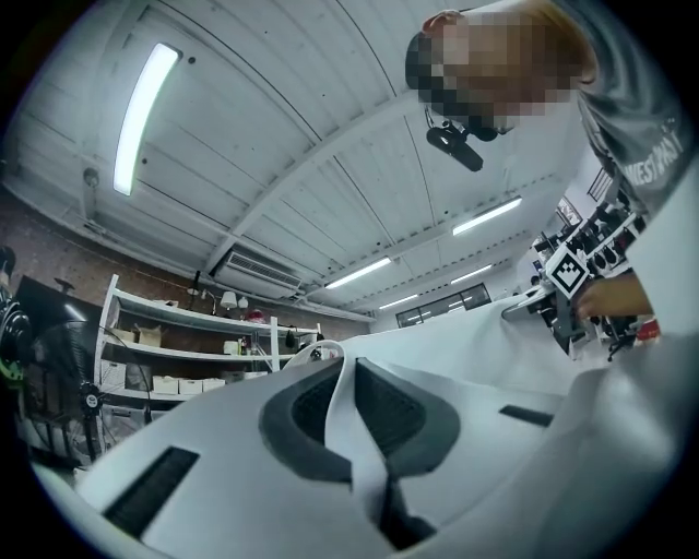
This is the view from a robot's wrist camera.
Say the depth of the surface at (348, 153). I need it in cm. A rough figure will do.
Around 132 cm.
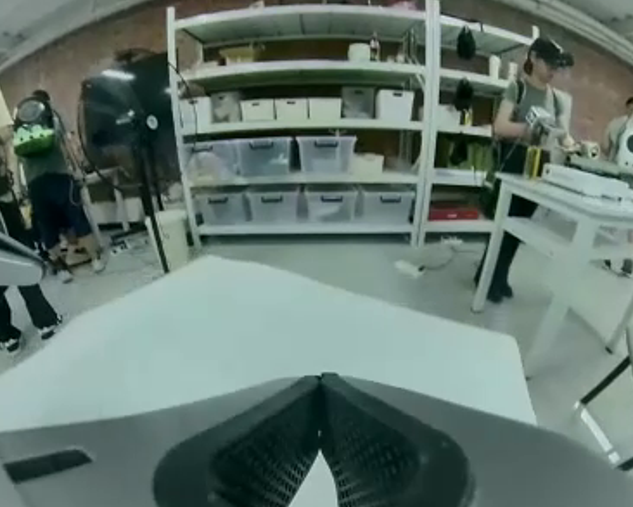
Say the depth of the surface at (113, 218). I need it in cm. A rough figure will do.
Around 264 cm.
